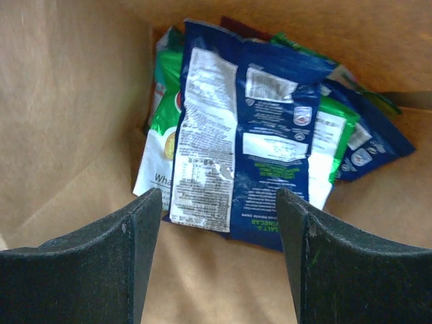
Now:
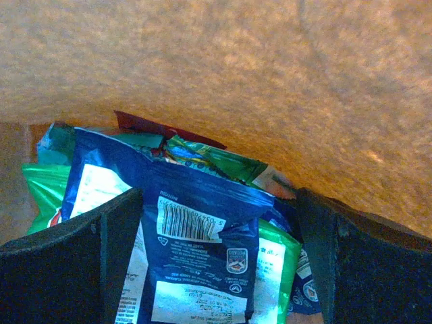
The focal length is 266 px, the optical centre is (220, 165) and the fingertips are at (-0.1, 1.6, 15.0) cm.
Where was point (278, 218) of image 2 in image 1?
[343, 100]
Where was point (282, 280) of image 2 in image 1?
[338, 147]
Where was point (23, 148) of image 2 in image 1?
[150, 45]
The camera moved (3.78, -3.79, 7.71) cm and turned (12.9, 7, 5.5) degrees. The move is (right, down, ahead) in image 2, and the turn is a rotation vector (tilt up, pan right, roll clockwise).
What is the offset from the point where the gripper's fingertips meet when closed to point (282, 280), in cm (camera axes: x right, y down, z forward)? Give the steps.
Match in image 1: (338, 147)
Lens distortion: small
With the camera's turn undone = (338, 147) rotated by (-12.9, -7, -5.5) degrees = (302, 197)
Shift in y = 197 − 280 = -83 px
Pixels from centre = 197 − 165 = 32 px
Depth = (focal length × move down − pixels from centre × move ahead) / shift = (266 × (-3.79) − 32 × 7.71) / (-83) = (-1008.14 − 246.72) / (-83) = -1254.86 / (-83) = 15.1 cm
Right of the camera = (x − centre x) × depth / focal length = (282 − 220) × 15.1 / 266 = 3.5 cm
Down from the camera = (y − centre y) × depth / focal length = (280 − 165) × 15.1 / 266 = 6.5 cm
Offset = (right, down, depth) − fingertips = (3.5, 6.5, 15.1) − (-0.1, 1.6, 15.0) = (3.6, 4.9, 0.1) cm
Between the fingers? no
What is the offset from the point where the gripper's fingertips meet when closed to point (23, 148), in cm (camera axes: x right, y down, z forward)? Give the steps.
Match in image 1: (150, 45)
Lens distortion: small
With the camera's turn undone = (150, 45) rotated by (-12.9, -7, -5.5) degrees = (112, 116)
Shift in x = 112 − 23 = 89 px
Pixels from centre = 112 − 220 = -108 px
Depth = (focal length × move right − pixels from centre × move ahead) / shift = (266 × 3.78 − (-108) × 7.71) / 89 = (1005.48 − (-832.68)) / 89 = 1838.16 / 89 = 20.7 cm
Right of the camera ≈ -15.6 cm
Down from the camera ≈ -1.4 cm
Offset = (right, down, depth) − fingertips = (-15.6, -1.4, 20.7) − (-0.1, 1.6, 15.0) = (-15.5, -3.0, 5.7) cm
Between the fingers? no
